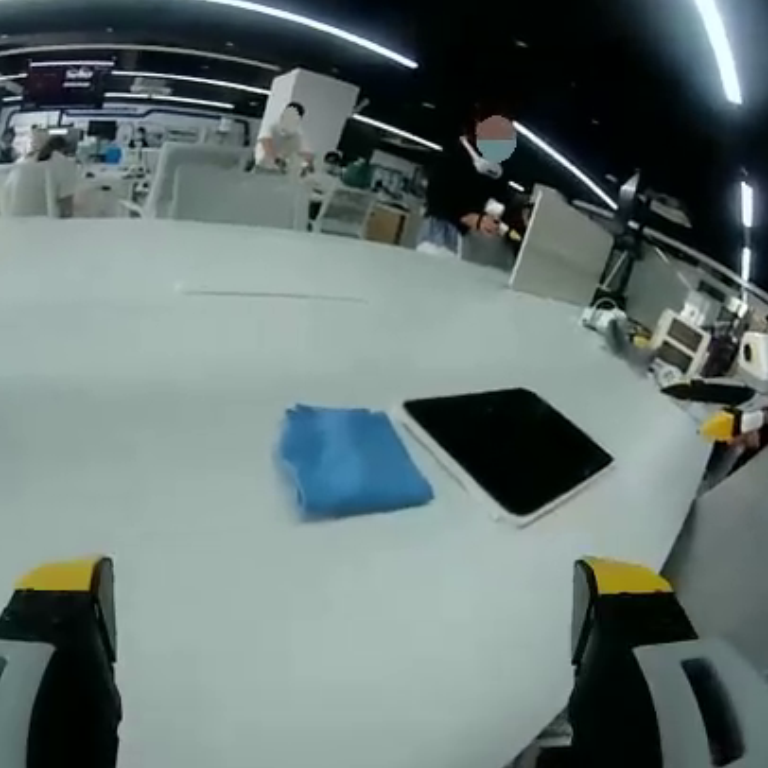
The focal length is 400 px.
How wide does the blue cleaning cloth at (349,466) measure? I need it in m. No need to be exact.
Approximately 0.10 m
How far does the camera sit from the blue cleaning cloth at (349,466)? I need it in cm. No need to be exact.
Approximately 27 cm
